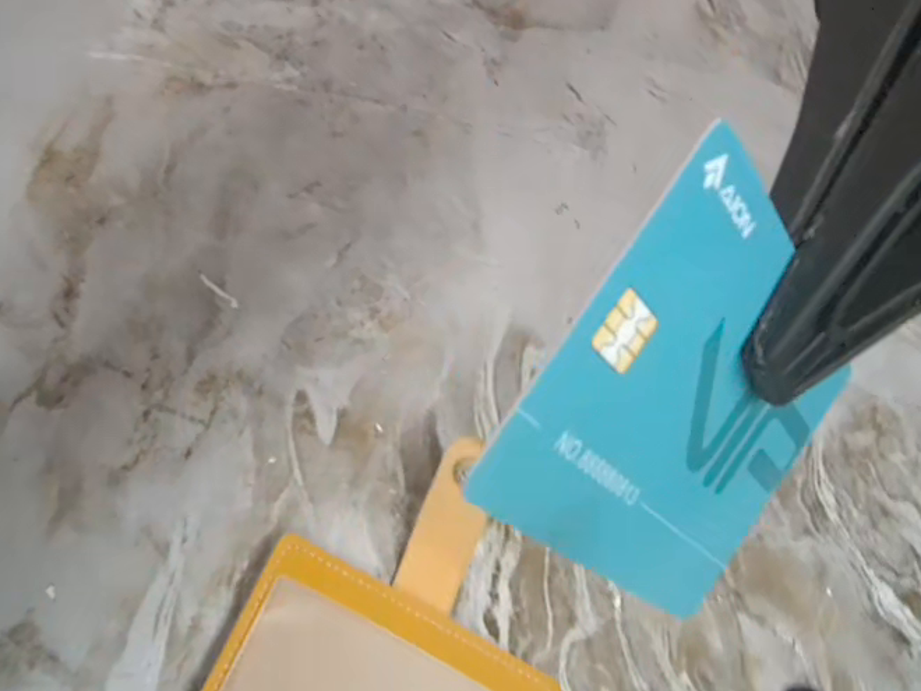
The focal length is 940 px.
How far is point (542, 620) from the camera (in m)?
0.328
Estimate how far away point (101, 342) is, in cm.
32.9
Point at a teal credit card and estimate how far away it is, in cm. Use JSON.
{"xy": [637, 461], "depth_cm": 13.5}
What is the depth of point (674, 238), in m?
0.122
